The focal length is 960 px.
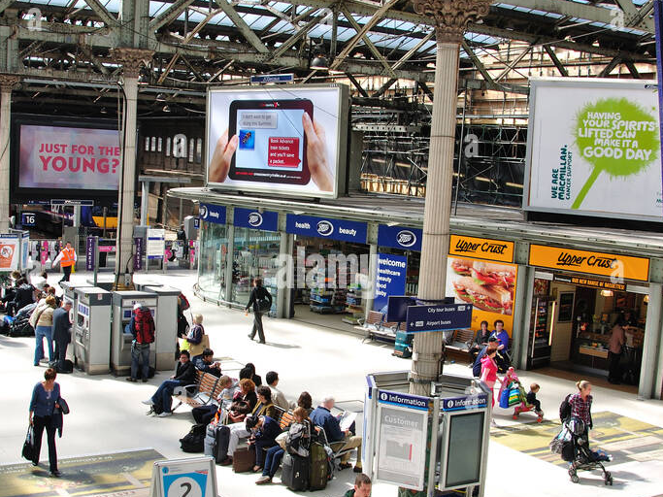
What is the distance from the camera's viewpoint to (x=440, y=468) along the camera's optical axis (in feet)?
36.2

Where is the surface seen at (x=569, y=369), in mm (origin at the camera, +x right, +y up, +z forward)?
(5629, -2863, 22611)

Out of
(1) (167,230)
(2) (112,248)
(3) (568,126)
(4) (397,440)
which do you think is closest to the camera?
(4) (397,440)

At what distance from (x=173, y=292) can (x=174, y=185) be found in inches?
1230

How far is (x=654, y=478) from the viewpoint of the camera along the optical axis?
14168 mm

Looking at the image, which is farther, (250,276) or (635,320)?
(250,276)

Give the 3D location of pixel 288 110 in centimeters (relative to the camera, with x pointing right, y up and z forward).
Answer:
(-123, 397, 2807)

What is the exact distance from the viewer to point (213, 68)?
42.3m

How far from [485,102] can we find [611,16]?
837 inches

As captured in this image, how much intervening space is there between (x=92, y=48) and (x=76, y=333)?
69.3ft

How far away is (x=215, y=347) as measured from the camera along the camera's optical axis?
2249 cm

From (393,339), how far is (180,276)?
14041 millimetres

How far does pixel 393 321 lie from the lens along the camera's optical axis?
23.8m

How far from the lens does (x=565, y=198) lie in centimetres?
2270

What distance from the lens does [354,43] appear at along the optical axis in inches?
1132

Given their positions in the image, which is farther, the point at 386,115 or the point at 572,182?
the point at 386,115

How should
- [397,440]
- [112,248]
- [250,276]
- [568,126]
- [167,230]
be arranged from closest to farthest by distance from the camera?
[397,440], [568,126], [250,276], [112,248], [167,230]

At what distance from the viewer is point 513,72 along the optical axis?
39.9 metres

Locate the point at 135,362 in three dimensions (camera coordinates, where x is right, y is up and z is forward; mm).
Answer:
(-3743, -2177, 18200)

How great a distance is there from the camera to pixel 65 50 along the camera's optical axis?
1581 inches

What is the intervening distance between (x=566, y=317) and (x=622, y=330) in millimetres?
2085

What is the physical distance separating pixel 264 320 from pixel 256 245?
2687 millimetres

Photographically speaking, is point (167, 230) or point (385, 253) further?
point (167, 230)
